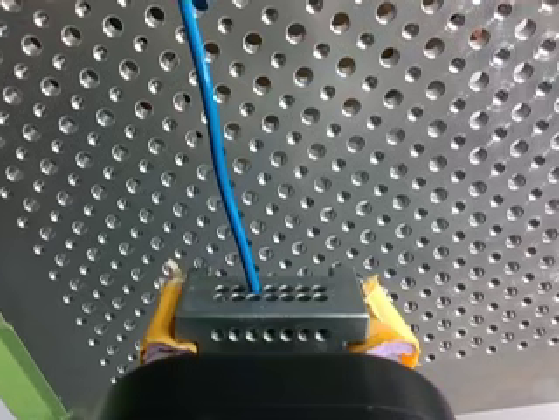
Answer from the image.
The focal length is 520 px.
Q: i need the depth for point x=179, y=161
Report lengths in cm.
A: Approximately 27.8 cm.
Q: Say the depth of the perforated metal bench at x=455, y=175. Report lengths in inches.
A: Approximately 11.2 in.
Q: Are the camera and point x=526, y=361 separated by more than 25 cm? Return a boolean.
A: True
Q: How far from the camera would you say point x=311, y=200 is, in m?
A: Approximately 0.292 m.
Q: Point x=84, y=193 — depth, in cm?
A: Approximately 28.5 cm.
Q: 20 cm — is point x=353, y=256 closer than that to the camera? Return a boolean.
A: False
